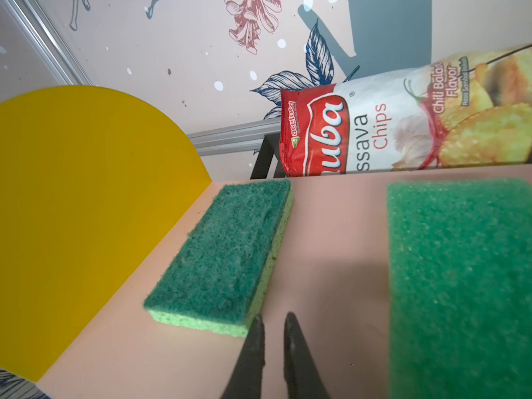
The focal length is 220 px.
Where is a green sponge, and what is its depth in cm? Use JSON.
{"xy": [222, 255], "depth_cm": 14.5}
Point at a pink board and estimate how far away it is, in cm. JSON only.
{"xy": [336, 242], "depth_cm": 15.1}
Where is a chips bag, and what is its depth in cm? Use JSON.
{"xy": [405, 117], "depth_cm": 21.4}
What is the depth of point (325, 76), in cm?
32.4
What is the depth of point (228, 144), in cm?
40.2
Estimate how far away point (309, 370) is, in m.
0.065
